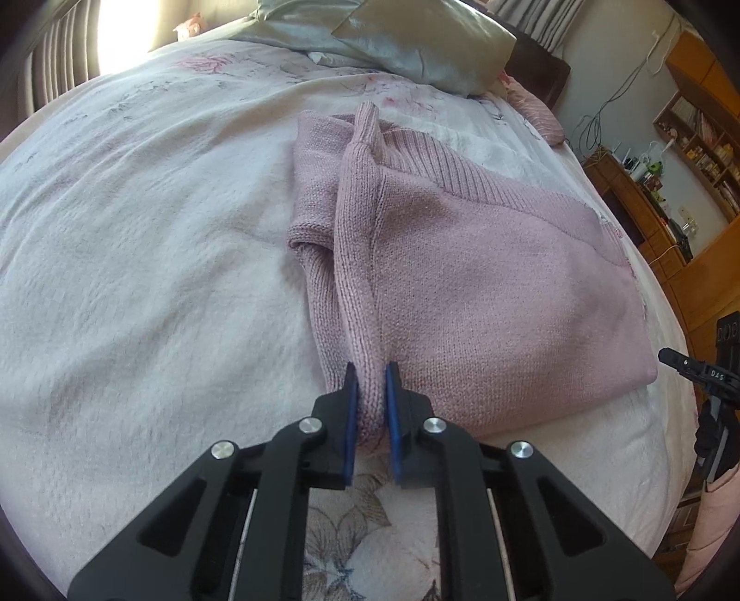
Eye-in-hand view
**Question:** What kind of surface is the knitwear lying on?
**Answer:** A bed with a pale floral cover

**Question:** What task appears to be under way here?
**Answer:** Folding a knitted garment

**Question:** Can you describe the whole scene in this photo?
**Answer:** A dusty pink knitted garment lies partly folded on a bed with a pale floral cover, and a dark gripper is at its near edge. Shiny pillows rest at the far end of the bed. On the right are a wooden desk and shelves full of small items, along with part of another gripper device and someone's arm.

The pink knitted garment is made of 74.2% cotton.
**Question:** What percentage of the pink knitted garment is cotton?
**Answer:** 74.2%

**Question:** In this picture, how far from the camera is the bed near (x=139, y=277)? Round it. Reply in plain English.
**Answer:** About 11 centimetres.

